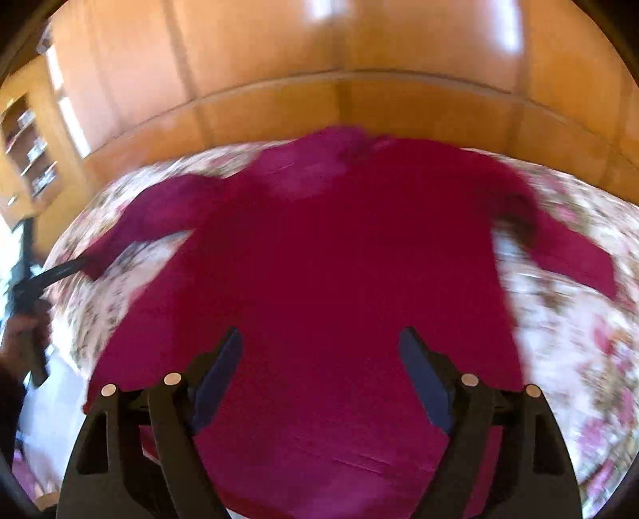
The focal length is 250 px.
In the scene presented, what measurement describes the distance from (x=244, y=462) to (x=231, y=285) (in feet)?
0.538

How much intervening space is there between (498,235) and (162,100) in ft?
2.807

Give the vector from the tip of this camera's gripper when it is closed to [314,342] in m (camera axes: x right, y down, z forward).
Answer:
(-0.005, 0.023, 0.060)

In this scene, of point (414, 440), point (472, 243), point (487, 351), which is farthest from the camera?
point (472, 243)

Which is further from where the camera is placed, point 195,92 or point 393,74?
point 195,92

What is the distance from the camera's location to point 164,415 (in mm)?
50

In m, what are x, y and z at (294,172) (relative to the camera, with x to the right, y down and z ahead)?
(-0.035, -0.132, 0.322)

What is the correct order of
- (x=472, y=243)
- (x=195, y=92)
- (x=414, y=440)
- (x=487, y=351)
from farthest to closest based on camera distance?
(x=195, y=92) > (x=472, y=243) > (x=487, y=351) > (x=414, y=440)

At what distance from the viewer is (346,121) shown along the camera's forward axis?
1.600 feet

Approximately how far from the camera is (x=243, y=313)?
0.697ft

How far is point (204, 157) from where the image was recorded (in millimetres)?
505

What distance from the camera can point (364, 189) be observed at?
0.293 meters

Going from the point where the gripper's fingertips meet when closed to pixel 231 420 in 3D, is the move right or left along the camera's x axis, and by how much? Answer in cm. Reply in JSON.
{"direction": "left", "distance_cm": 6.7}

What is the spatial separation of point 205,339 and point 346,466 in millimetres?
157

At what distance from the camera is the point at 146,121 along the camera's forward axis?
1.785 ft

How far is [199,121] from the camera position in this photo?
544 millimetres

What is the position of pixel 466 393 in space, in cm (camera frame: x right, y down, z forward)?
(4.8, 4.1, 6.1)

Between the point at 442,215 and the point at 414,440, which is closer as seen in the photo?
the point at 414,440

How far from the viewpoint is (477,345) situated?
16.1cm

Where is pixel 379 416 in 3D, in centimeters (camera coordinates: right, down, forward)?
(4.1, 10.3, 14.4)

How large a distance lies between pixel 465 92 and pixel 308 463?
634mm

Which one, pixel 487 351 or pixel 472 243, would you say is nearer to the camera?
pixel 487 351

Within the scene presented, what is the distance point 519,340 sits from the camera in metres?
0.163

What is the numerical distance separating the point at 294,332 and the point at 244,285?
73 mm

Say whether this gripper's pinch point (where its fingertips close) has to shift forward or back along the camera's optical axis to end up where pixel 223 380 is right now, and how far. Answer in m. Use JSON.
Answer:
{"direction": "back", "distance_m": 0.046}

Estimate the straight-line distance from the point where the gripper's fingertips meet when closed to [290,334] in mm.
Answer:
74

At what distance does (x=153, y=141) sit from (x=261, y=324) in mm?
806
